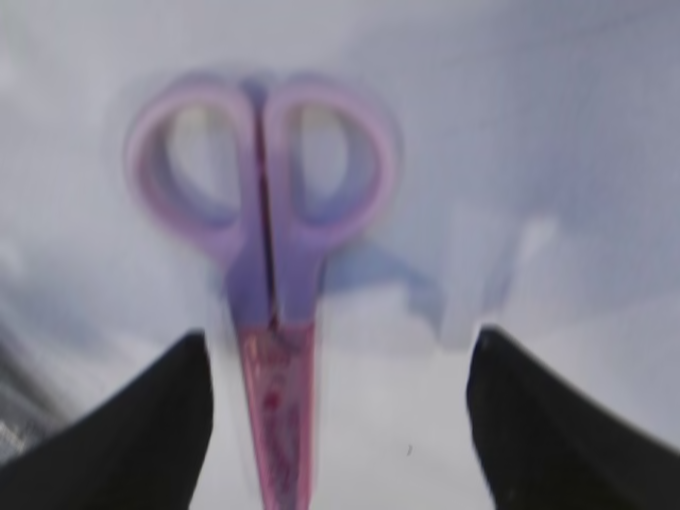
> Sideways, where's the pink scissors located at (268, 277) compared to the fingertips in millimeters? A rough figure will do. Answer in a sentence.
The lateral shift required before the jaws line up with the pink scissors located at (268, 277) is 15 millimetres left.
